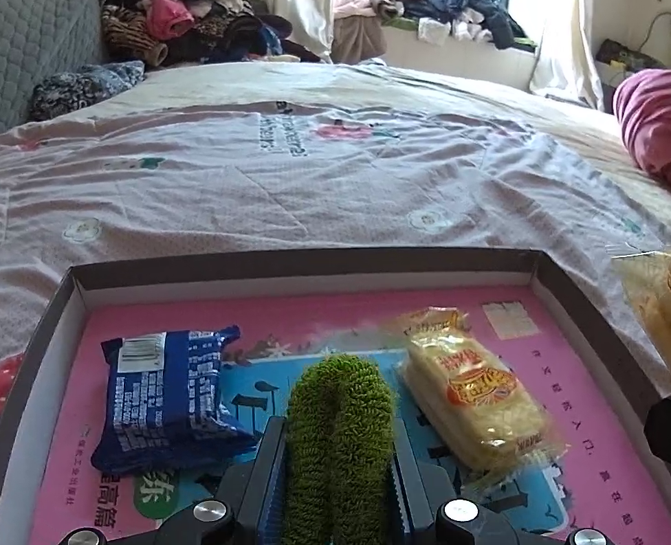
how far away is the spot at (122, 291) from the camera in this shot
A: 40.2 centimeters
B: 22.8 centimeters
C: 12.9 centimeters
D: 7.3 centimeters
B
The shallow tray at (278, 265) is further than the small yellow wrapped cake at (474, 399) by how much?
A: 8.0 centimeters
B: 2.1 centimeters
C: 4.1 centimeters
A
Answer this for the image: the bed at (210, 179) closer to the camera than the blue snack packet at (165, 399)?
A: No
B: Yes
A
As seen in the photo, which lies farther from the camera: the spot at (421, 60) or the spot at (507, 542)?
A: the spot at (421, 60)
B: the spot at (507, 542)
A
Depth of the spot at (668, 399) from the viewer?
A: 4.3 centimeters
B: 8.9 centimeters
B
Now determine: the spot at (358, 86) or the spot at (277, 185), which is farther from the camera?
A: the spot at (277, 185)
B: the spot at (358, 86)
B
